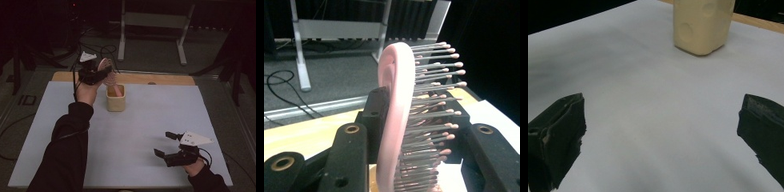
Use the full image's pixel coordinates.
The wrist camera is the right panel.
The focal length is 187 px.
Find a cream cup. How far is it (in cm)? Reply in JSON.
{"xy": [703, 20], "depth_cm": 28.6}
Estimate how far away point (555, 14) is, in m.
0.80
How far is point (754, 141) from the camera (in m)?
0.08
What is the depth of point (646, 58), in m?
0.35
